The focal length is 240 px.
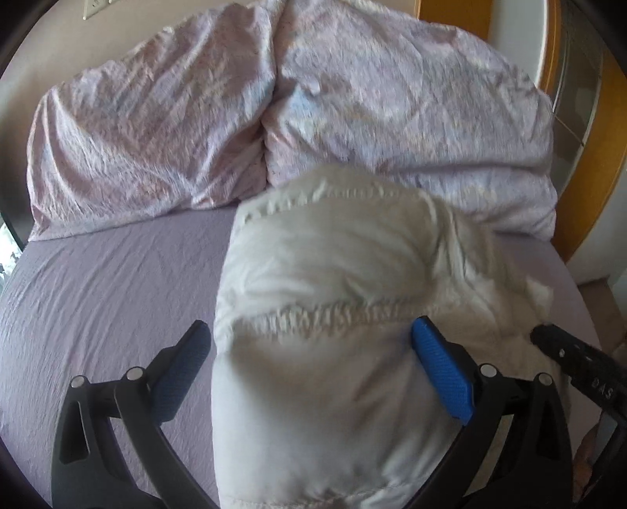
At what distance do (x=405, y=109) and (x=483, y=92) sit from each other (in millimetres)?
142

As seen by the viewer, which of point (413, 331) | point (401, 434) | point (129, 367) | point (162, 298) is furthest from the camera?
point (162, 298)

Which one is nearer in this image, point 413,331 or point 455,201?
point 413,331

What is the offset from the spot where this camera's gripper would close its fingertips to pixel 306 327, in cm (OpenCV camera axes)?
(-0.3, 0.0, -2.0)

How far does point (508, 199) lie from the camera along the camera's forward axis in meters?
0.283

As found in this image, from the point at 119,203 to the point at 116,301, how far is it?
16.0cm

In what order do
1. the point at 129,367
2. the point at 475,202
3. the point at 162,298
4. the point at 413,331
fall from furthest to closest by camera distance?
the point at 475,202, the point at 162,298, the point at 129,367, the point at 413,331

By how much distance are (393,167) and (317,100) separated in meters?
0.131

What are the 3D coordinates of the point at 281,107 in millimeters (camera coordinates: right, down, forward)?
(-40, -190, 267)

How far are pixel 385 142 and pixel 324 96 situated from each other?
0.315 ft

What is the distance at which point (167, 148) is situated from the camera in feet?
0.794

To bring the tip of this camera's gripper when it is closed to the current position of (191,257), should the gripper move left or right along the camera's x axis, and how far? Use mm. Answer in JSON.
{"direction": "left", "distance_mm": 138}

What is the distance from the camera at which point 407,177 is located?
30.4cm

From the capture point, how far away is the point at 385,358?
0.103m

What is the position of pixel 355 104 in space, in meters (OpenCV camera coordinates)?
(0.054, -0.188, 0.255)

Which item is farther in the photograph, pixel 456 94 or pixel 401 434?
pixel 456 94

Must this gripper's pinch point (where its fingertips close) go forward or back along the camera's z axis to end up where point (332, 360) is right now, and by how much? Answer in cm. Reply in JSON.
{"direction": "back", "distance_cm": 2.9}

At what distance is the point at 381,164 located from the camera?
284 millimetres

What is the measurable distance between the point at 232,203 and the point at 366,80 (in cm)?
24.4

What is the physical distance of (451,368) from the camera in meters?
0.072

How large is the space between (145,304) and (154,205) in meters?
0.154

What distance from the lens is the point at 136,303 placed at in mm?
200

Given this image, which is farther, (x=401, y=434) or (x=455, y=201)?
(x=455, y=201)

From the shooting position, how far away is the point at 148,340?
6.97 inches

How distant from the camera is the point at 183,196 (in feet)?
0.933

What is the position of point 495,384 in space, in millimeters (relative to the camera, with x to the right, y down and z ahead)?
(63, 44, 55)

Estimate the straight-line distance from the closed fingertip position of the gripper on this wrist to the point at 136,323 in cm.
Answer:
18.6
